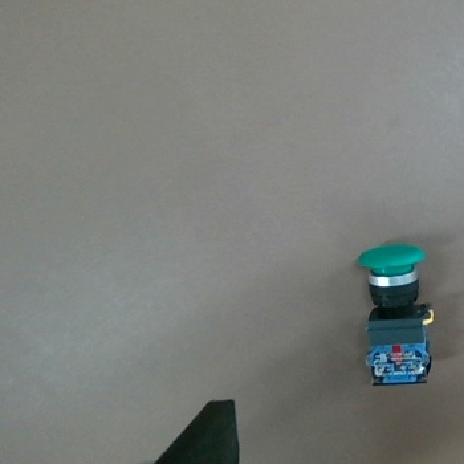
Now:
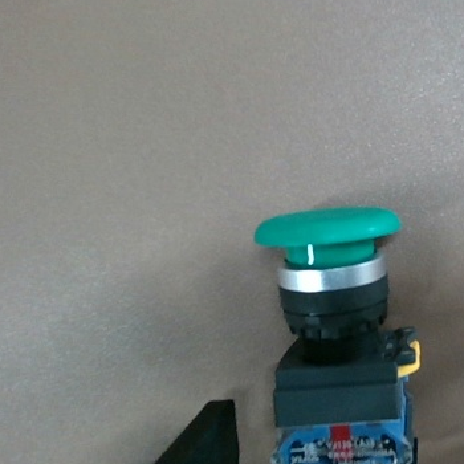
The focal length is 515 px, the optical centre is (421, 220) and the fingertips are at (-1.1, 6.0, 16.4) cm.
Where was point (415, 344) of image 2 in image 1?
[431, 310]
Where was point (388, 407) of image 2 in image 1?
[418, 338]
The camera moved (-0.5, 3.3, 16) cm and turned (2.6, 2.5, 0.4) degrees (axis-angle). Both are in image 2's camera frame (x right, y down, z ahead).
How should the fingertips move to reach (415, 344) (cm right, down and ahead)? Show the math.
Same point in image 1: (431, 310)
Lens distortion: small, but the shift is too small to rely on once the turn is undone
Estimated depth ≈ 15.0 cm
Right of the camera = (x − centre x) × depth / focal length = (415 − 421) × 15.0 / 515 = -0.2 cm
Down from the camera = (y − centre y) × depth / focal length = (344 − 220) × 15.0 / 515 = 3.6 cm
From the fingertips = (right, down, depth) − fingertips = (-0.2, 3.6, 15.0) − (-1.1, 6.0, 16.4) = (0.9, -2.4, -1.4) cm
Between the fingers? no
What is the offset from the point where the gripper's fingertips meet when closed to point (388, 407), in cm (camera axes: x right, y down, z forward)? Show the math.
Same point in image 1: (418, 338)
Lens distortion: small
Without the rotation = (418, 338) rotated by (-2.6, -2.5, -0.4) degrees = (396, 363)
Parallax in y = 363 − 407 = -44 px
Pixels from centre = 363 − 220 = 143 px
Depth = (focal length × move down − pixels from centre × move ahead) / parallax = (515 × 3.3 − 143 × 16) / (-44) = (1699.5 − 2288) / (-44) = -588.5 / (-44) = 13.4 cm
Right of the camera = (x − centre x) × depth / focal length = (388 − 421) × 13.4 / 515 = -0.9 cm
Down from the camera = (y − centre y) × depth / focal length = (407 − 220) × 13.4 / 515 = 4.9 cm
From the fingertips = (right, down, depth) − fingertips = (-0.9, 4.9, 13.4) − (-1.1, 6.0, 16.4) = (0.2, -1.1, -3.0) cm
Between the fingers? maybe
